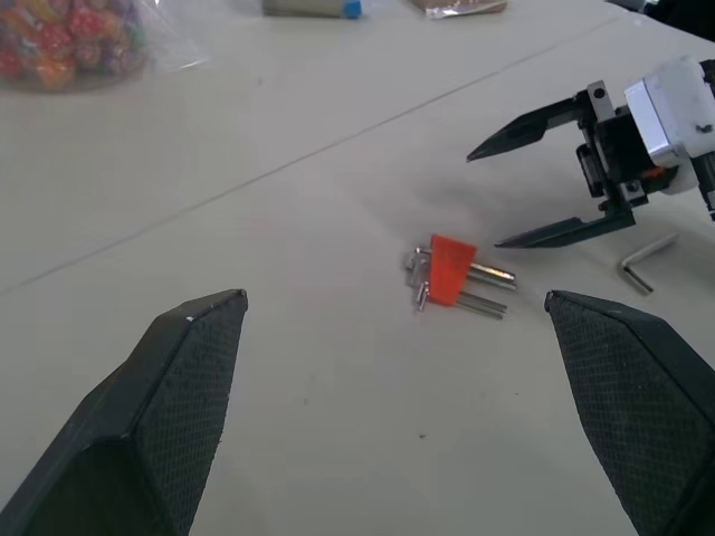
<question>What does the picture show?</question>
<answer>A wrist or gripper camera looks down on a pale tabletop with a bundle of hex keys in an orange holder, a loose hex key, a second black and white robotic gripper, and a clear bag of colourful wrapped items.</answer>
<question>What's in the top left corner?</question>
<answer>It's a clear plastic bag full of colourful, round wrapped items that look like sweets.</answer>
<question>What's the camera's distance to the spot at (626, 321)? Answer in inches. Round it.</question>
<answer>3 in.</answer>
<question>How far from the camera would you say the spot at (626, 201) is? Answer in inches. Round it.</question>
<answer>9 in.</answer>
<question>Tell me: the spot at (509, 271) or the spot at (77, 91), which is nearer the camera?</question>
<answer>The spot at (509, 271).</answer>
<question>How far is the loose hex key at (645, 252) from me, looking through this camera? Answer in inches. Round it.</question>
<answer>12 in.</answer>
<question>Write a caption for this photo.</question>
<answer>Two robotic grippers over a pale table with a set of hex keys between them.</answer>
